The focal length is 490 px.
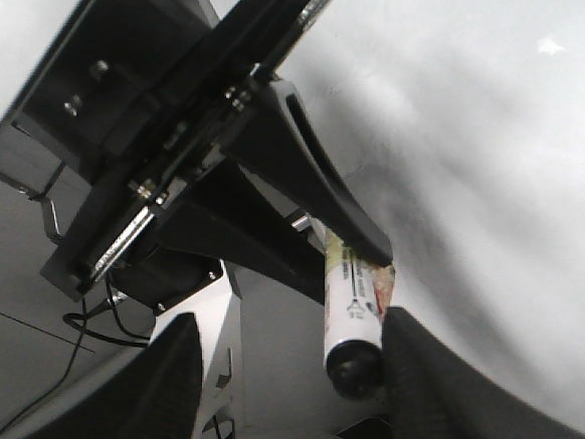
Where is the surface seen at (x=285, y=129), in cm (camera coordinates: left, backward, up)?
(0.2, -14.5, 2.7)

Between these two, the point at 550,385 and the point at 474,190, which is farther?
the point at 474,190

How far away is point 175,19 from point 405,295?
224 millimetres

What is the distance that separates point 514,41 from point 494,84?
0.021 m

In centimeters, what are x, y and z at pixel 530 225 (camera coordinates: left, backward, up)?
(-10.7, -22.3, -0.3)

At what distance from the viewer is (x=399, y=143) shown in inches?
12.07

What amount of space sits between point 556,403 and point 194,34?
0.206 m

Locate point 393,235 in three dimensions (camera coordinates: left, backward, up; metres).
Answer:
(-0.065, -0.314, -0.010)

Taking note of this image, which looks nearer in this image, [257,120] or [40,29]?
[257,120]

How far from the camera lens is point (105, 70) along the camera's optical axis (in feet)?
0.427

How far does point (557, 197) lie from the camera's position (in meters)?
0.210

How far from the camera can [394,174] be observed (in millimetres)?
312

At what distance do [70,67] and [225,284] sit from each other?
429mm

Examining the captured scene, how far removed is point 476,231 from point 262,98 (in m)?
0.156

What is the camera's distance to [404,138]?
0.302 metres

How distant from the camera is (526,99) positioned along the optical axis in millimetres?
224

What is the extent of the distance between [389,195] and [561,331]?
134 mm

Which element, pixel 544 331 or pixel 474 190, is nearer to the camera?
pixel 544 331

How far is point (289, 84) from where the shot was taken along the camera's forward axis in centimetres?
17.5

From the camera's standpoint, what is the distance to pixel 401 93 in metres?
0.305

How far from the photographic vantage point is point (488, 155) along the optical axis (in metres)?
0.244

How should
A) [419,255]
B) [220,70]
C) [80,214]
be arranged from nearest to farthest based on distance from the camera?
[220,70]
[80,214]
[419,255]

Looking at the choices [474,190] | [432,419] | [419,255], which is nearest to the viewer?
[432,419]
